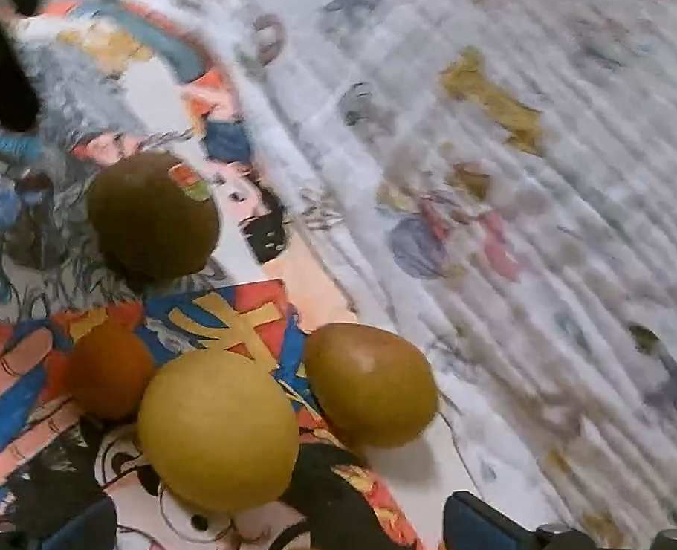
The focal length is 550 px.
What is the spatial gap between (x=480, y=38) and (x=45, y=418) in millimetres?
291

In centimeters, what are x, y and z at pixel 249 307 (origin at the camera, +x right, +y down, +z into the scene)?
(-4.5, 1.6, 27.9)

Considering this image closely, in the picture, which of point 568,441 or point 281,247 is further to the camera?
point 281,247

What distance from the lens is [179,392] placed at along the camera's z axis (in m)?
0.178

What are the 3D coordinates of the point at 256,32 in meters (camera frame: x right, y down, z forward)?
(-0.056, -0.183, 0.384)

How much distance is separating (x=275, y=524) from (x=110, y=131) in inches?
9.37

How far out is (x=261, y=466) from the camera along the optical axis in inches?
6.90

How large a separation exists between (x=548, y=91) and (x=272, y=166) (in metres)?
0.180

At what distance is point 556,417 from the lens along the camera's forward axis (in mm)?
297

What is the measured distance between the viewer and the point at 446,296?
1.073 ft

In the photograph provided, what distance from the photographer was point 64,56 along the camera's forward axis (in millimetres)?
314

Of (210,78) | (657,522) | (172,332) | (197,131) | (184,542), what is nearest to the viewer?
(184,542)

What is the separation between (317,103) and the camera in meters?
0.358

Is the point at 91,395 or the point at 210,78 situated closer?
the point at 91,395

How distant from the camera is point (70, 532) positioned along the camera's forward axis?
3.47 inches

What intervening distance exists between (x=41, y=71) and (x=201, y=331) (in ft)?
0.661

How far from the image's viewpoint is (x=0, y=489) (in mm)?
149
